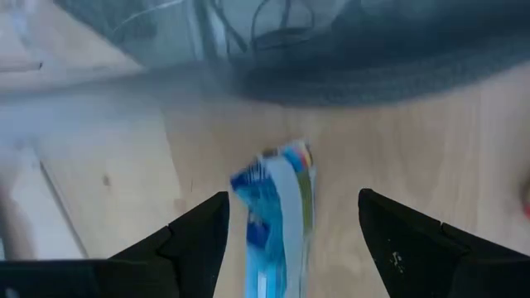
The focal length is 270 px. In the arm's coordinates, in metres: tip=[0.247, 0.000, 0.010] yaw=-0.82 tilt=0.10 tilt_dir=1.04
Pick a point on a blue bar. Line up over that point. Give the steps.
Blue bar: at (277, 219)
Going straight down, the gripper lands at: (291, 198)
Error right in the image ≈ -0.006 m
Error up in the image ≈ -0.009 m
Image right, in the arm's axes = (cos(yaw), sin(yaw)) = (cos(-0.82), sin(-0.82)) = (0.682, -0.731)
Image up, in the arm's axes = (-sin(yaw), cos(yaw)) = (0.731, 0.682)
Move = error right · image right + error up · image up = -0.006 · (0.682, -0.731) + (-0.009) · (0.731, 0.682) = (-0.011, -0.002) m
Goal = tip + move = (0.247, 0.000) + (-0.011, -0.002) = (0.236, -0.002) m
Length of the move = √((-0.011)² + (-0.002)²) = 0.011 m
Lined up already (within 0.02 m)? 0.011 < 0.02, so yes
